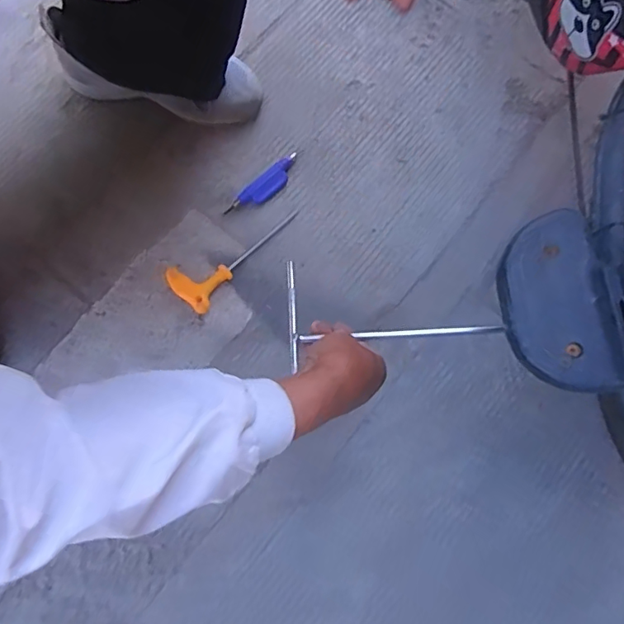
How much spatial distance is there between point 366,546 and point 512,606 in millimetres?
165

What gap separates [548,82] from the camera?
2.180 ft

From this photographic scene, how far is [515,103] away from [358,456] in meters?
0.48

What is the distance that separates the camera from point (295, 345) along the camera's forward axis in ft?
1.66

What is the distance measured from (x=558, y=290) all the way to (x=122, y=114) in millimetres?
552

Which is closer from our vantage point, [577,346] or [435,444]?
[577,346]

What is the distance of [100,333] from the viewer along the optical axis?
0.58 meters

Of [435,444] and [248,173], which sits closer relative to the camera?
[435,444]

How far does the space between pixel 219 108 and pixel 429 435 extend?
0.46m

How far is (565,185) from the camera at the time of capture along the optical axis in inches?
24.52

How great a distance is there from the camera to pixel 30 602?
1.738ft

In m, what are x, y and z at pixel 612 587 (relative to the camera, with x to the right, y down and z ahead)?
(0.320, 0.293, 0.541)

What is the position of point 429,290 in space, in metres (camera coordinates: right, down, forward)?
(0.139, -0.026, 0.602)

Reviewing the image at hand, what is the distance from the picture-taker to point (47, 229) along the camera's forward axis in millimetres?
618

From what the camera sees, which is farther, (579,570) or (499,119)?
(499,119)

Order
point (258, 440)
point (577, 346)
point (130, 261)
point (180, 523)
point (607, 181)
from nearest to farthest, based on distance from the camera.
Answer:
point (258, 440), point (577, 346), point (607, 181), point (180, 523), point (130, 261)

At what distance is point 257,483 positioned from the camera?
0.55m

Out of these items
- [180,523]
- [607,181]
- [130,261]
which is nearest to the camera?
[607,181]

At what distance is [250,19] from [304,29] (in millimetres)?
74

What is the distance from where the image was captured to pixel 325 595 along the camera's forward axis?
0.53 metres

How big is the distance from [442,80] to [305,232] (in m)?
0.27

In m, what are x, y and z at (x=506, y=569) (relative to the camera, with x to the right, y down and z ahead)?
(0.207, 0.275, 0.543)

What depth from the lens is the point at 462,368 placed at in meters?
0.58
